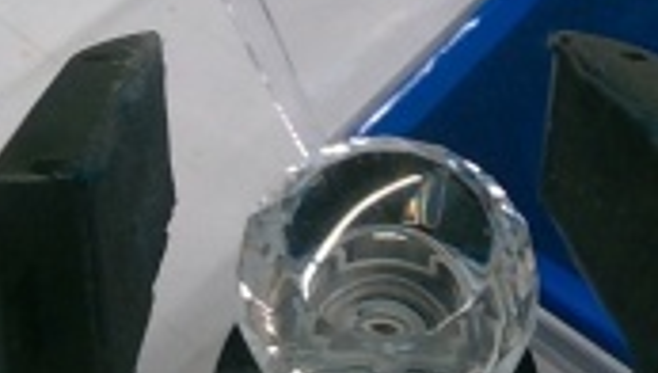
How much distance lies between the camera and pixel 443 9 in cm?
20.3

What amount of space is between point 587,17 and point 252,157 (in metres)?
0.080

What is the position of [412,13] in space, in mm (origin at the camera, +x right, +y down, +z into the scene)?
(21, -43, 203)

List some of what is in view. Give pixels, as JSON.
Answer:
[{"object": "crystal-topped stamp", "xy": [386, 287]}]

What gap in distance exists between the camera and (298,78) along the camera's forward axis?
0.619ft

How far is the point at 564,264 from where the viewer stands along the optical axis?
0.497 ft

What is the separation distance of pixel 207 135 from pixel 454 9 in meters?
0.069

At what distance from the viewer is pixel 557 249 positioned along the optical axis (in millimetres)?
153

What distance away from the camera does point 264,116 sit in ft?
0.618

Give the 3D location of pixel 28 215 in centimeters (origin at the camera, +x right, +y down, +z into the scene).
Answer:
(-2.8, 0.3, 7.6)

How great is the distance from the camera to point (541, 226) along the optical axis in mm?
155

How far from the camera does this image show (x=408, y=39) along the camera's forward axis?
0.198 meters

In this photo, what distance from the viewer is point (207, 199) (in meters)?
0.177
